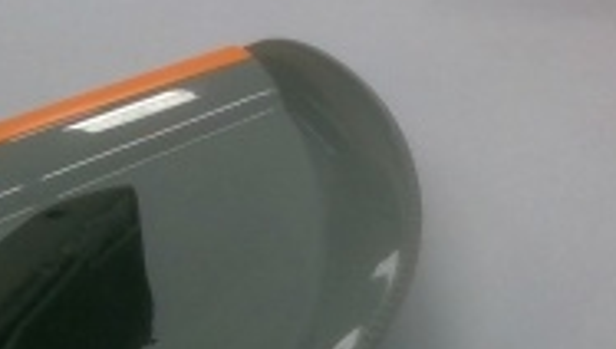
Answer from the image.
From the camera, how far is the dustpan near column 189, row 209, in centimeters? Roughly 20 cm from the viewpoint.
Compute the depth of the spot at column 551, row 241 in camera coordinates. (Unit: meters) About 0.20 m from the camera.
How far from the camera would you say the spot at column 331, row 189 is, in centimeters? Estimated at 21 cm.
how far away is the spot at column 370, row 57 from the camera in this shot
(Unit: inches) Its depth is about 10 in.
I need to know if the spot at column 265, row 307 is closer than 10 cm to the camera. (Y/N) N.
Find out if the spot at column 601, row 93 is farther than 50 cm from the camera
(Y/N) N.
